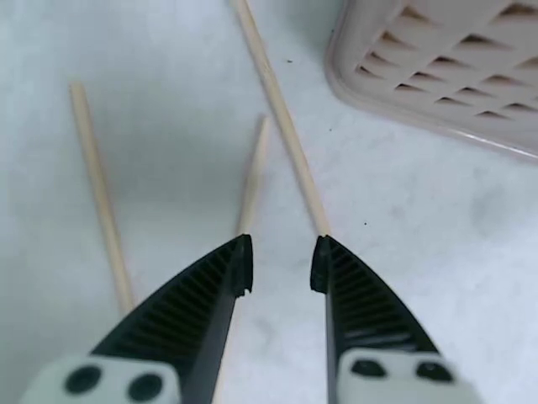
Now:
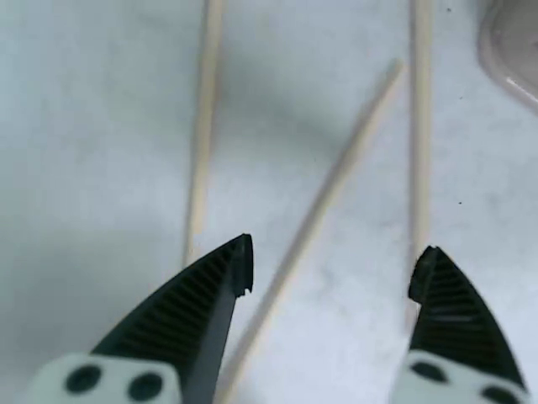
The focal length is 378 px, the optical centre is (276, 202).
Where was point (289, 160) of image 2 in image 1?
[193, 230]
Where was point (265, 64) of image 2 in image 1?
[146, 153]
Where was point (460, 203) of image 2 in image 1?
[365, 223]
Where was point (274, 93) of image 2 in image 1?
[161, 175]
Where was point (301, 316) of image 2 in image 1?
[250, 379]
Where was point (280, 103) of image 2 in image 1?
[169, 182]
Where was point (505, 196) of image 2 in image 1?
[404, 204]
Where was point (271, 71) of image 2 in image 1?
[154, 157]
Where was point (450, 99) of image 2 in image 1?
[320, 134]
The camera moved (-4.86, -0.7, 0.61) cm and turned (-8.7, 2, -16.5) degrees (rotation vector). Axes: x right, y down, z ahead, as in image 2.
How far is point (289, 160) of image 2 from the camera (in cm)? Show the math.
Same point in image 1: (193, 230)
Lens distortion: small
Without the rotation = (193, 230) rotated by (8.7, -2, 16.5) degrees = (182, 146)
Disparity in x = 182 - 289 = -107 px
Pixels from centre = 182 - 276 = -94 px
Depth = (focal length * move right - pixels from centre * move ahead) / disparity = (378 * (-4.86) - (-94) * 0.61) / (-107) = (-1837.08 - (-57.34)) / (-107) = -1779.74 / (-107) = 16.6 cm
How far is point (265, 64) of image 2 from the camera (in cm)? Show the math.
Same point in image 1: (146, 153)
Lens distortion: small
Without the rotation = (146, 153) rotated by (8.7, -2, 16.5) degrees = (155, 53)
Disparity in x = 155 - 265 = -110 px
Pixels from centre = 155 - 276 = -121 px
Depth = (focal length * move right - pixels from centre * move ahead) / disparity = (378 * (-4.86) - (-121) * 0.61) / (-110) = (-1837.08 - (-73.81)) / (-110) = -1763.27 / (-110) = 16.0 cm
